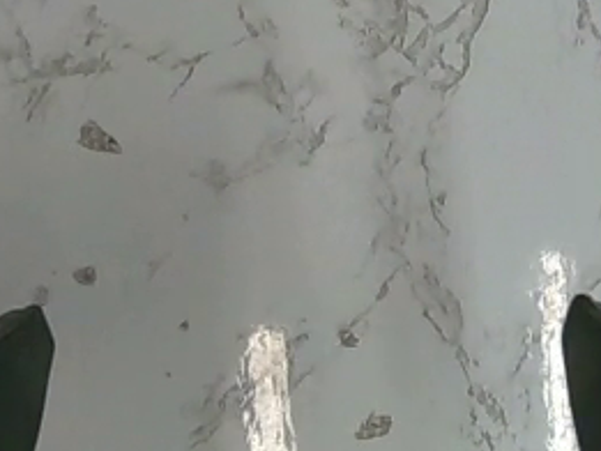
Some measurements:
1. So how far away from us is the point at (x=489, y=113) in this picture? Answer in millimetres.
Approx. 262 millimetres.
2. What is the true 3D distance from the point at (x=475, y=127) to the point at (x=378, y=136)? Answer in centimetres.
Approx. 3.1 centimetres.
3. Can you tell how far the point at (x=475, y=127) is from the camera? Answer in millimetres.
Approx. 260 millimetres.
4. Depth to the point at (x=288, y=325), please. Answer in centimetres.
Approx. 23.7 centimetres.
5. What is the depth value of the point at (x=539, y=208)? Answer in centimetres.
Approx. 26.5 centimetres.
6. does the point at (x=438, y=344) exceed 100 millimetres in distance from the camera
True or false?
True.
